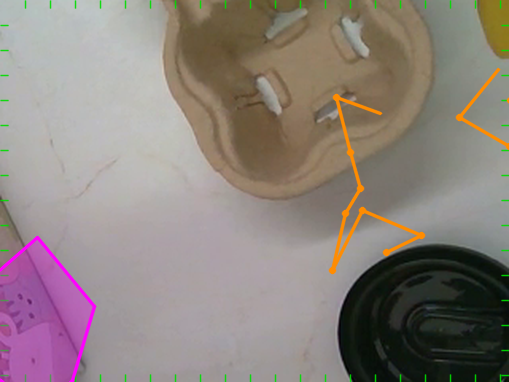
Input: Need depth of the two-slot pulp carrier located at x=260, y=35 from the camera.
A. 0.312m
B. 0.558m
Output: A
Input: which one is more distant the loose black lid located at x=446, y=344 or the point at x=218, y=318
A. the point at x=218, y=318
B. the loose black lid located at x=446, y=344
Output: A
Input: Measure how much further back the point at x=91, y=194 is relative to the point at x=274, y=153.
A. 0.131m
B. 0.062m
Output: B
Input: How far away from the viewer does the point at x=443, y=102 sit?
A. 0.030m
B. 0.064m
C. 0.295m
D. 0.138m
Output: C
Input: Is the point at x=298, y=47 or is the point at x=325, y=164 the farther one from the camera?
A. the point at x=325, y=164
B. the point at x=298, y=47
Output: B
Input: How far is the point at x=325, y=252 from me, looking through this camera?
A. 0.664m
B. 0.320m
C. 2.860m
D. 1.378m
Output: B
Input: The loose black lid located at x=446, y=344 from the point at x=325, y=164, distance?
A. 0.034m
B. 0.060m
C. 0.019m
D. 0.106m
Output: D
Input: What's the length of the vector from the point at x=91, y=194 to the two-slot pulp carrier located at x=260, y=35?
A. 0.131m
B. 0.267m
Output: A
